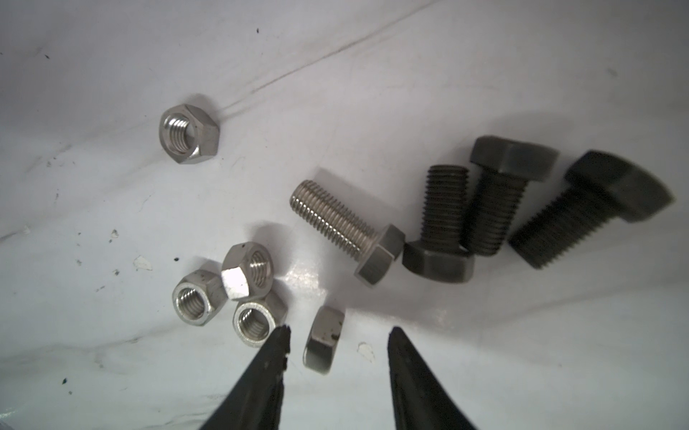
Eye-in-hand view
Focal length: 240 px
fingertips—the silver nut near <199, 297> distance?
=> 3.2 inches
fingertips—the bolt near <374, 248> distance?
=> 1.5 inches
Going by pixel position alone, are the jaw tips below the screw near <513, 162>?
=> yes
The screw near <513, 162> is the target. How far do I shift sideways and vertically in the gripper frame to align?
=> 2.3 inches right, then 2.5 inches up
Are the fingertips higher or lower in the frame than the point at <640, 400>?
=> higher
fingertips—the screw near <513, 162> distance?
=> 3.4 inches
